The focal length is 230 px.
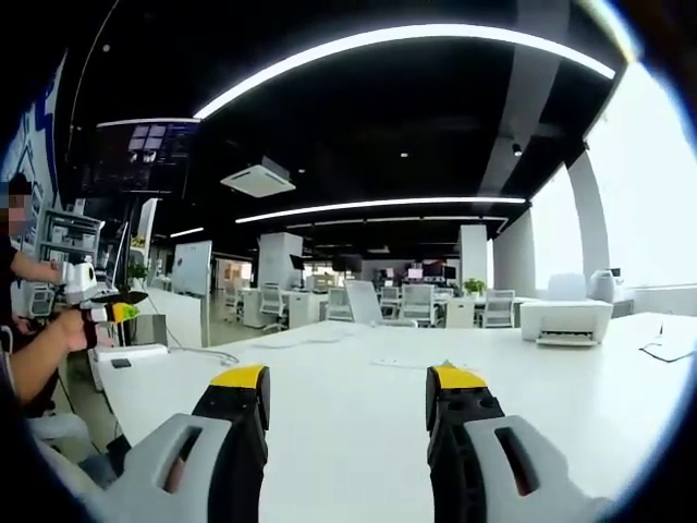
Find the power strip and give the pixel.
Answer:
(133, 352)

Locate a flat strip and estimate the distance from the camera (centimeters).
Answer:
[405,362], 58.8 centimeters

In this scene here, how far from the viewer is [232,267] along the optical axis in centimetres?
475.8

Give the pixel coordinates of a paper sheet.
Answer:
[667,351]

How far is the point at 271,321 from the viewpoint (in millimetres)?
4137

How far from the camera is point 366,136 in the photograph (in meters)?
2.635

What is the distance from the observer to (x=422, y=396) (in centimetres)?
37.7

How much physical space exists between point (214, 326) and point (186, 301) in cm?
246.6

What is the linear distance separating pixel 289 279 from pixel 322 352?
439.0 cm

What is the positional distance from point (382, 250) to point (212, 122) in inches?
169.18

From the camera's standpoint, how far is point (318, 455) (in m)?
0.206

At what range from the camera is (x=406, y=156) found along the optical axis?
2965 mm

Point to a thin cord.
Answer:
(212,352)

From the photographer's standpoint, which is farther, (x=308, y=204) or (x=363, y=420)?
(x=308, y=204)

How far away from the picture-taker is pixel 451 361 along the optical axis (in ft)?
1.862

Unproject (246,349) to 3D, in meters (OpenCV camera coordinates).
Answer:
(-0.312, 0.261, 0.626)

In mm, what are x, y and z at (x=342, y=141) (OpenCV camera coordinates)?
(-71, -1640, 2731)

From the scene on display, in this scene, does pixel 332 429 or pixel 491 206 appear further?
pixel 491 206

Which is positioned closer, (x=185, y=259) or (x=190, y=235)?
(x=185, y=259)

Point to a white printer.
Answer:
[566, 318]

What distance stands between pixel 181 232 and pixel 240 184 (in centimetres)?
250.5

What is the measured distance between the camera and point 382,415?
1.031 ft
